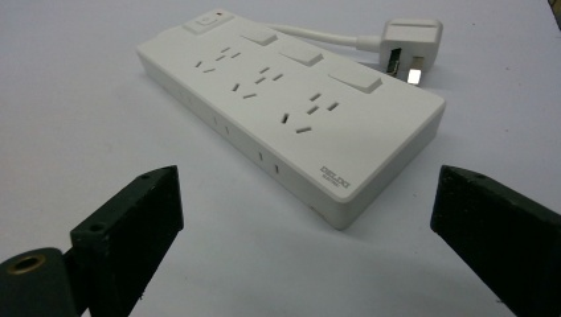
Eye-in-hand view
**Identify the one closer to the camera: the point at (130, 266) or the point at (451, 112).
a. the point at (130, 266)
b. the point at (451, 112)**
a

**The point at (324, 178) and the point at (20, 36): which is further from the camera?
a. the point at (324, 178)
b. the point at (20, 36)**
b

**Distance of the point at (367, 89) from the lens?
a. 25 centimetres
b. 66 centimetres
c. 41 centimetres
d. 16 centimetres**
d

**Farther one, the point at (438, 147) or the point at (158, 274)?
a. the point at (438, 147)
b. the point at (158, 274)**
a

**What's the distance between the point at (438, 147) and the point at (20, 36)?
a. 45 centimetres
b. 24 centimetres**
a

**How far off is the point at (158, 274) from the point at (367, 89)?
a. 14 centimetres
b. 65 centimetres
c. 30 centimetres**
a

